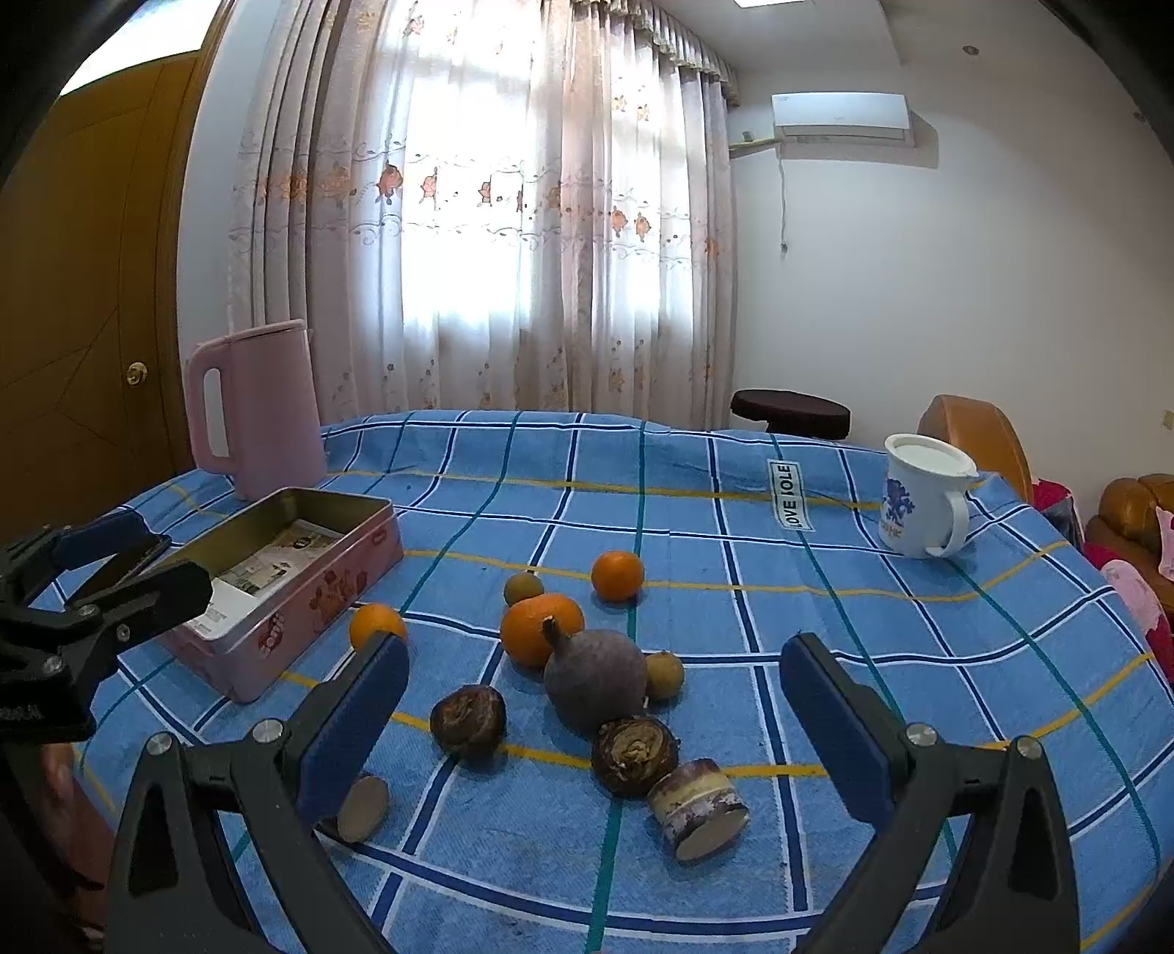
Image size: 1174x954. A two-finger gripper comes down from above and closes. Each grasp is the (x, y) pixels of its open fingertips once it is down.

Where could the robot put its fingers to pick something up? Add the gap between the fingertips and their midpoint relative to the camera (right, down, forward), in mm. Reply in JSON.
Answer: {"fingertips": [[632, 849], [742, 790]], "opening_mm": 55, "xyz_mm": [40, 127, 147]}

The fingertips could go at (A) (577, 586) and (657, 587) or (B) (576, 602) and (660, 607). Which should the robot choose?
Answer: A

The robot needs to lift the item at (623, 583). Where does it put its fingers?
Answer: [[567, 587], [667, 583]]

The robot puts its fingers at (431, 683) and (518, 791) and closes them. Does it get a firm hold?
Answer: Yes

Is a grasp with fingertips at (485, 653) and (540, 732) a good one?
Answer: No

